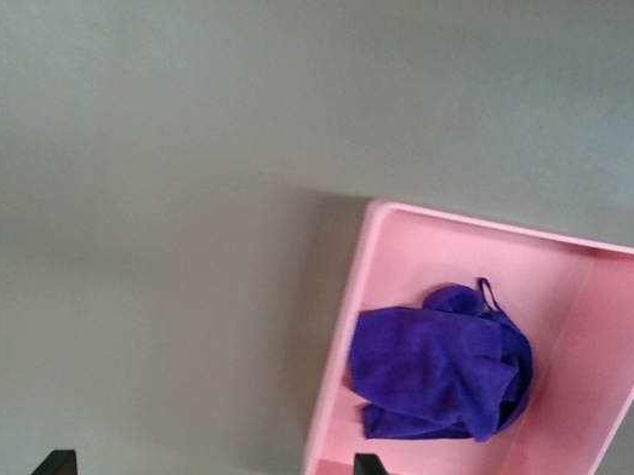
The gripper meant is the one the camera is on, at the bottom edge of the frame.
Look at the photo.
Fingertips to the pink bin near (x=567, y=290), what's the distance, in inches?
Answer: 17.3
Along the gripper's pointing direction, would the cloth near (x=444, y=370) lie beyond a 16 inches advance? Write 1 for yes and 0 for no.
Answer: 0
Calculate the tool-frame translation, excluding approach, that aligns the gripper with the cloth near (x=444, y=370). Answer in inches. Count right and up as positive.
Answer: (7.9, -2.0)
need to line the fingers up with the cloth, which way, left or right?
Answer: right
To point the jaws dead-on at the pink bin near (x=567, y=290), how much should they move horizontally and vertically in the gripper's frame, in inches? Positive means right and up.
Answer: (12.8, 1.1)
